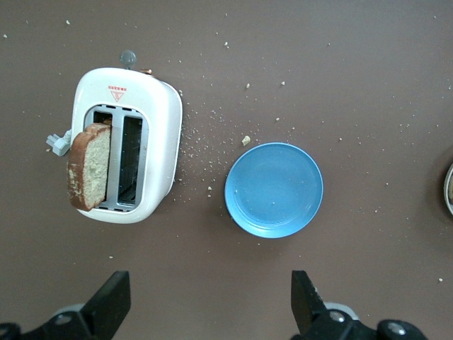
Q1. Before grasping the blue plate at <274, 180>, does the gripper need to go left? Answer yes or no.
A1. no

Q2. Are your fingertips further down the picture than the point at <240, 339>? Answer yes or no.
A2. No.

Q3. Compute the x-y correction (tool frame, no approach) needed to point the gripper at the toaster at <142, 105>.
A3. Correction is 10.6 centimetres to the left and 13.4 centimetres up.

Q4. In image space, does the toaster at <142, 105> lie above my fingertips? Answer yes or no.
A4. Yes.

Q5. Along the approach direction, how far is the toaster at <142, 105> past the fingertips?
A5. Around 21.7 centimetres to go.

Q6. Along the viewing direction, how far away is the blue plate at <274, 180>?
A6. Looks like 56.2 centimetres.

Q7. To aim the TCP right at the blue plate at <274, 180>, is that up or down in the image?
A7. I'd say up.

